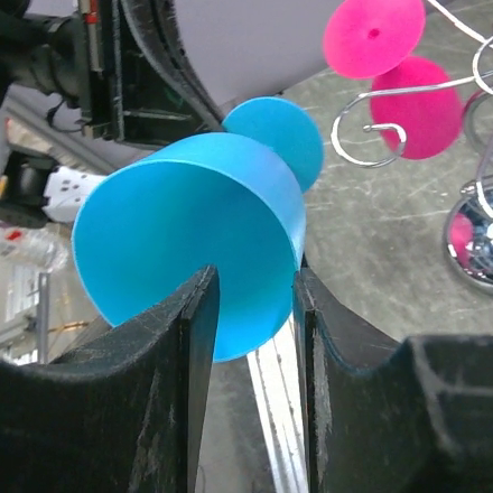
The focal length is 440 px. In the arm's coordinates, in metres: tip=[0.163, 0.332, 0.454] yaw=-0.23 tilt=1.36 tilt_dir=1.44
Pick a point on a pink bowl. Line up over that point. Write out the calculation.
Pink bowl: at (374, 28)
Spot straight below the gripper: (427, 387)
Gap right in the picture ≈ 0.034 m, ignoring height (the point only appears left of the landing spot because of the viewpoint)
Gap up in the picture ≈ 0.218 m
Picture right, in the arm's axes = (cos(yaw), sin(yaw)) = (cos(-0.23), sin(-0.23)) = (0.974, -0.228)
Picture up, in the arm's axes = (-sin(yaw), cos(yaw)) = (0.228, 0.974)
Move = gap right × picture right + gap up × picture up = 0.034 × (0.974, -0.228) + 0.218 × (0.228, 0.974) = (0.083, 0.205) m
Target = tip + move = (0.163, 0.332) + (0.083, 0.205) = (0.246, 0.537) m
Length of the move = √(0.083² + 0.205²) = 0.221 m
Lined up already (within 0.02 m)? 0.221 ≥ 0.02, so no
